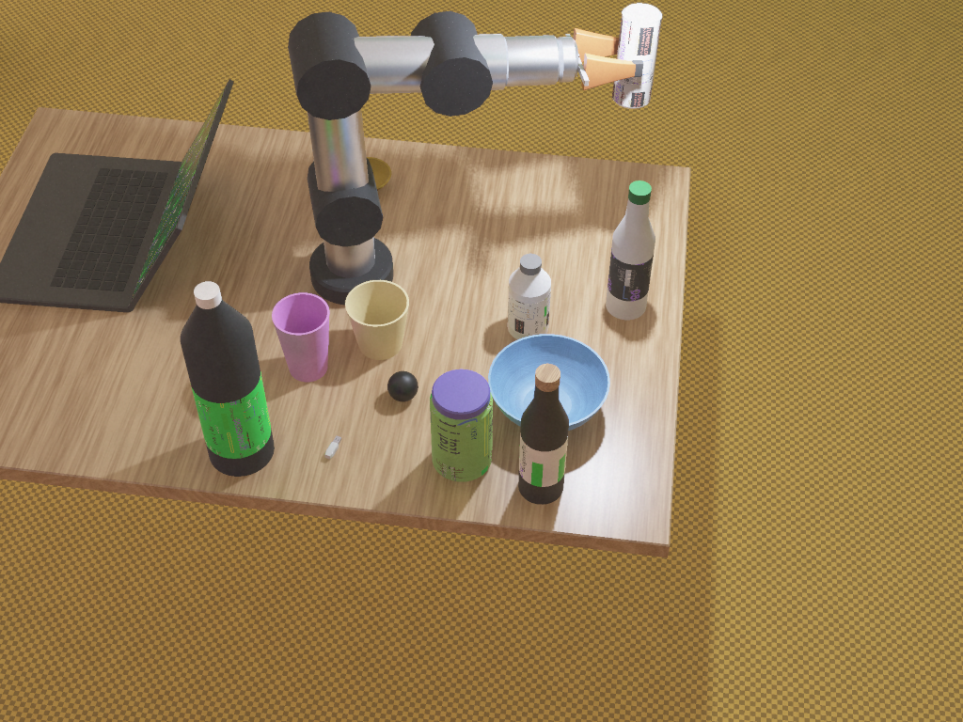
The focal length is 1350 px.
how far away is the bottle at <227, 384> from the camera in this shot
Answer in m. Roughly is fine.
Answer:
1.7
Distance of the surface at <580, 424> from the lens, in m? Roughly is fine.
Answer:
1.8
Any idea how far the bottle at <227, 384> is from the can at <638, 48>, in m? Roughly is fine.
Answer:
0.7
What's the depth to the surface at <910, 403>, in m? Roughly is fine.
Answer:
2.8
Depth to the can at <638, 48>, please. Answer in m. Roughly is fine.
Answer:
1.8
